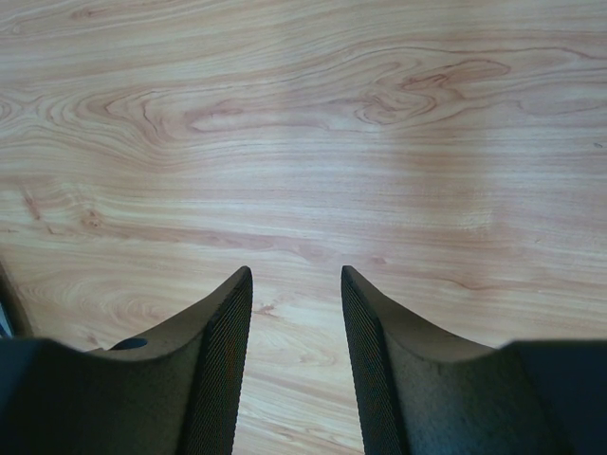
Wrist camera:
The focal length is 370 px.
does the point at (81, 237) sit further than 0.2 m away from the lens yes
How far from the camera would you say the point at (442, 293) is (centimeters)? Looks like 24.0 cm.
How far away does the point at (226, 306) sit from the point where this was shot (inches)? About 4.0 in from the camera.
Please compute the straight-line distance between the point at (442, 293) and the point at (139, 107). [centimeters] Roughly 26.0 cm.
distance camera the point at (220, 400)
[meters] The depth is 0.090 m.
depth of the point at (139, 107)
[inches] 11.1 in, roughly.
